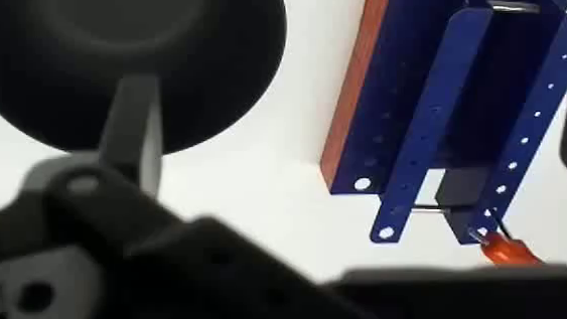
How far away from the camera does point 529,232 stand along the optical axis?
62.2 cm

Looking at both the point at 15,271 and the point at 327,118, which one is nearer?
the point at 15,271

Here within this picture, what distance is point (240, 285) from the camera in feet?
0.281

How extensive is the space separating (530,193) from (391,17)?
0.235 meters

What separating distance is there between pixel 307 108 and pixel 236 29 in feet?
0.319

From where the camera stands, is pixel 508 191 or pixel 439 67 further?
pixel 508 191

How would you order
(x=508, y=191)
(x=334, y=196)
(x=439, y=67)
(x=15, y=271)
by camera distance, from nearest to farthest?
(x=15, y=271) < (x=439, y=67) < (x=508, y=191) < (x=334, y=196)

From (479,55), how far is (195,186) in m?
0.213

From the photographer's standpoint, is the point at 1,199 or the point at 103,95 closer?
the point at 103,95

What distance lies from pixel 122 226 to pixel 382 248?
1.670 ft

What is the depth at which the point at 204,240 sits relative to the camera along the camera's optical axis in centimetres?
9.4

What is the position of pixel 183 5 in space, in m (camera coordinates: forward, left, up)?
(0.429, 0.059, 0.091)

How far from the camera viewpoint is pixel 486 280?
0.098 metres

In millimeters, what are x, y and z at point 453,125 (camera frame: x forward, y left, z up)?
(480, -109, 23)

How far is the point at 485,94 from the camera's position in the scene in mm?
456

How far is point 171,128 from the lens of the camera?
1.411 ft

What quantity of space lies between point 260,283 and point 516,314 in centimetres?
3.1

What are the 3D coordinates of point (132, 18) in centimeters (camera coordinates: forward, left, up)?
(42.9, 9.0, 8.4)

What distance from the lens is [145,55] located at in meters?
0.444

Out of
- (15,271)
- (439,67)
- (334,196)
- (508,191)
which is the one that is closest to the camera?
(15,271)

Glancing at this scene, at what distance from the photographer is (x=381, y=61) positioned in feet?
1.465

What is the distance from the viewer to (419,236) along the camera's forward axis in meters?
0.600
